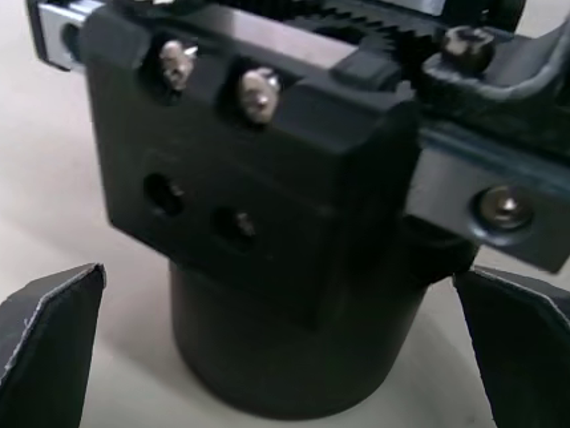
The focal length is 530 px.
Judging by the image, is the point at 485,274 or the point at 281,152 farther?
the point at 485,274

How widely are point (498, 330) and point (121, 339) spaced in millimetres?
70

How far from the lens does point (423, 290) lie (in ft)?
0.27

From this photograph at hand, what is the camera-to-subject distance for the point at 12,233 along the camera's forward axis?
11.9cm

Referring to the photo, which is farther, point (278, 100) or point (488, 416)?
point (488, 416)

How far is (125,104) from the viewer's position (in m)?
0.06

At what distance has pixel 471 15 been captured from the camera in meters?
0.08

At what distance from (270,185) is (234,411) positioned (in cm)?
5.6

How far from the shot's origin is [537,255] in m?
0.06

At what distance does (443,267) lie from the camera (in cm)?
7.5

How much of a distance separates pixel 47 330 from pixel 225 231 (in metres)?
0.03

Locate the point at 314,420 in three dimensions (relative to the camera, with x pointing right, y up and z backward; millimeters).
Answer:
(5, -38, -95)

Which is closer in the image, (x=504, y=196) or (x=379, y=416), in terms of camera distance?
(x=504, y=196)

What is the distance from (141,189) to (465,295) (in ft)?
0.19

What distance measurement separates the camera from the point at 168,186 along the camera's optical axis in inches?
2.56

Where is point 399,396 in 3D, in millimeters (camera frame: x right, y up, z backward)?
(22, -35, -99)

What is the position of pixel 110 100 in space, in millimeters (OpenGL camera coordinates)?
(-21, 13, -61)

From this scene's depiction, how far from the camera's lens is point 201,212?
0.201ft

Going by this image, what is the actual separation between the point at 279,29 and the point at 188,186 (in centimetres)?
2.1

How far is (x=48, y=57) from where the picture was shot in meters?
0.08

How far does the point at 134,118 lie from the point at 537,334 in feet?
0.20
